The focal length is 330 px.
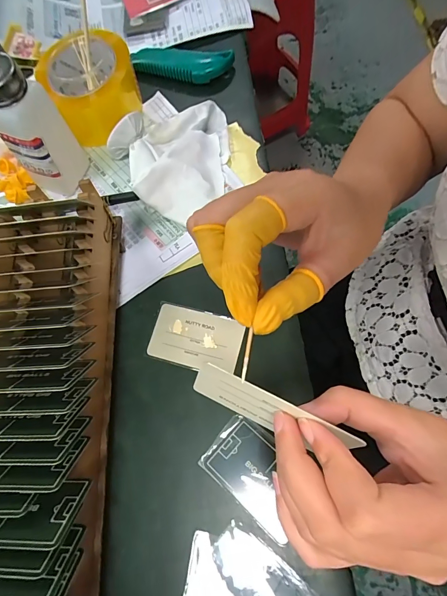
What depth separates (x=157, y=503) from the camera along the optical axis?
25.4 centimetres

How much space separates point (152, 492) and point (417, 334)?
299 mm

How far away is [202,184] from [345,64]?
4.770 ft

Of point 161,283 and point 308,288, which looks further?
point 161,283

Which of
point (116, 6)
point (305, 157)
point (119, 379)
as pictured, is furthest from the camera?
point (305, 157)

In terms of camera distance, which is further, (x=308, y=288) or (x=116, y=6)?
(x=116, y=6)

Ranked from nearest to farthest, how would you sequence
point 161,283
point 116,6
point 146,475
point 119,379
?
point 146,475 → point 119,379 → point 161,283 → point 116,6

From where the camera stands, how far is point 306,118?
131.5 cm

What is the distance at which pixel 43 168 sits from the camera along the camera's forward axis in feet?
1.10

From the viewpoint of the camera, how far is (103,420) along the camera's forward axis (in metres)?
0.26

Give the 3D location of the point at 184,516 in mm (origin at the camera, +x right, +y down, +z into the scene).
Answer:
(-34, 181, 253)

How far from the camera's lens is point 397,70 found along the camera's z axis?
1.52m

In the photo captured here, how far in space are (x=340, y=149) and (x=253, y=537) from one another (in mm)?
1355

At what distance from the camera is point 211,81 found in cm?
42.1

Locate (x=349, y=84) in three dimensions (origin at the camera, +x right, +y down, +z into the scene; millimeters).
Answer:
(468, -816, 1448)

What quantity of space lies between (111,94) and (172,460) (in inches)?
15.10

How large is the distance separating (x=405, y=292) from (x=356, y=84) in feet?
4.54

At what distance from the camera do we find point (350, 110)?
4.559 ft

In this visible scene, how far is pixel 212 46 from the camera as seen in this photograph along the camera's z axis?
0.43 meters

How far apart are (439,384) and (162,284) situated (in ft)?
0.94

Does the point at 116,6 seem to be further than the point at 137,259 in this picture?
Yes

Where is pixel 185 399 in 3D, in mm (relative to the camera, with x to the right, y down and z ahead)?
(-37, 95, 290)

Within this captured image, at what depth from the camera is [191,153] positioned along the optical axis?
365 mm
